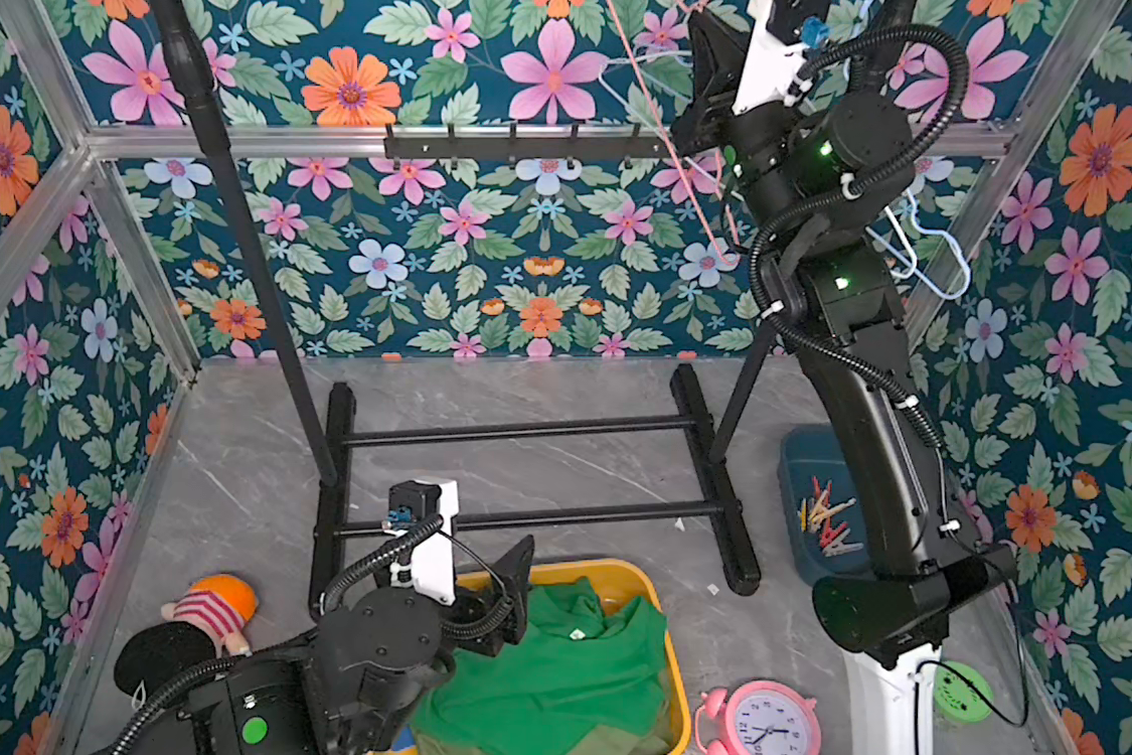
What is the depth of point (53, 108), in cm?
89.9
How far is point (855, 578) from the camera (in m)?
0.58
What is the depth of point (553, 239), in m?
1.08
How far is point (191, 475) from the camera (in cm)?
109.7
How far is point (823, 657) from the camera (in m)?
0.91
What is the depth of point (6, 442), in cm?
85.7
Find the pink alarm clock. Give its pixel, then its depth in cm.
(745, 732), 83.1 cm
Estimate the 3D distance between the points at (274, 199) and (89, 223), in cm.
24.6
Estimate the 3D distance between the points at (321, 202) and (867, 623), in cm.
85.8
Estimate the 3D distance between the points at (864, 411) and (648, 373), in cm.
69.8
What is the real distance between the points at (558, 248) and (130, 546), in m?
0.76
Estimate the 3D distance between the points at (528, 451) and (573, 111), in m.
0.47
